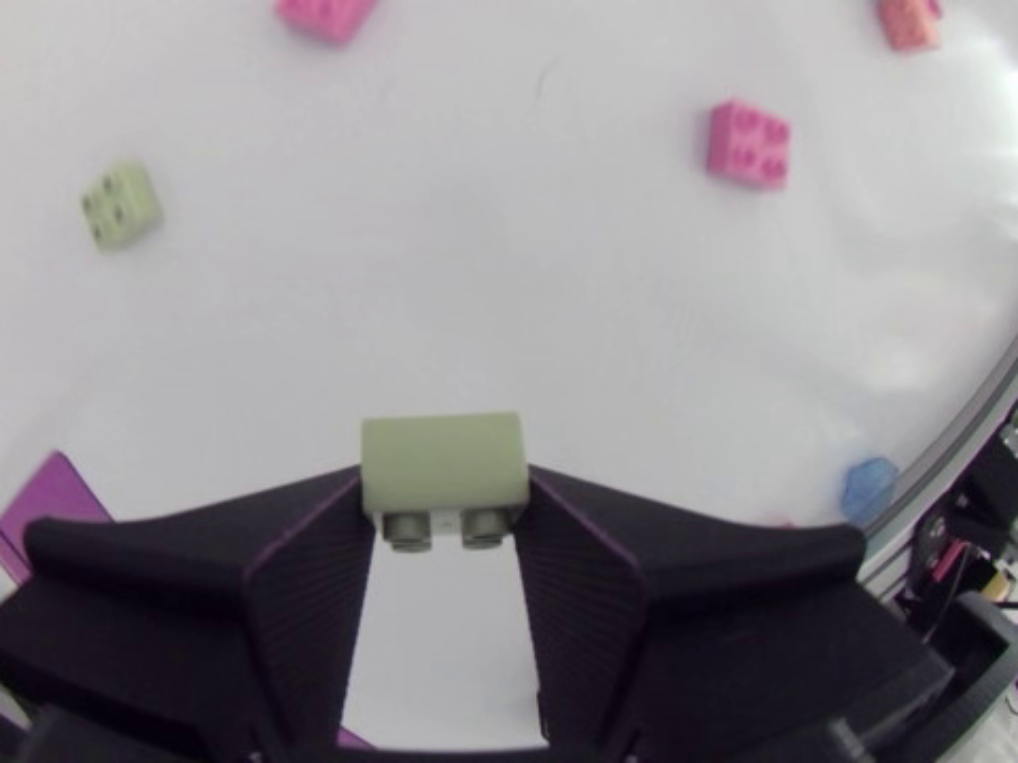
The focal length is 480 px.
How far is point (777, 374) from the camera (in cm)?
19.2
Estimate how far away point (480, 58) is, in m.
0.167
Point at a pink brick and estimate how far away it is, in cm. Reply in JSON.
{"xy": [749, 134], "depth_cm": 15.0}
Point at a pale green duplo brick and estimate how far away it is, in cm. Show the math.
Pixel: (444, 463)
Edges: (361, 467), (524, 459)
Apparent size = sqrt((524 - 361)^2 + (467 - 459)^2) = 163 px
Physical size ≈ 3.1 cm
Distance from the camera = focal length * physical size / apparent size = 480 * 3.1 / 163 = 9.1 cm
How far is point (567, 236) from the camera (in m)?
0.184
